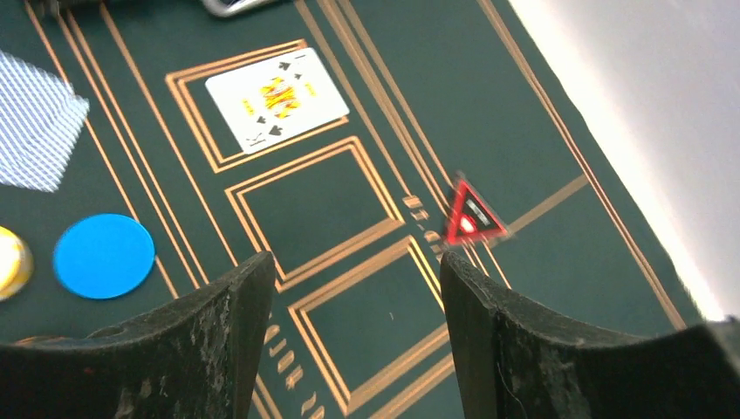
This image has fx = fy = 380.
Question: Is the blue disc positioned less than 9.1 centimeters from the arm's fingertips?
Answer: no

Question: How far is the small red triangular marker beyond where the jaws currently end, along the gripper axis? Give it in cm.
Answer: Looks like 11.3 centimeters.

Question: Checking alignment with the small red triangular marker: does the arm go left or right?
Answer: That's right.

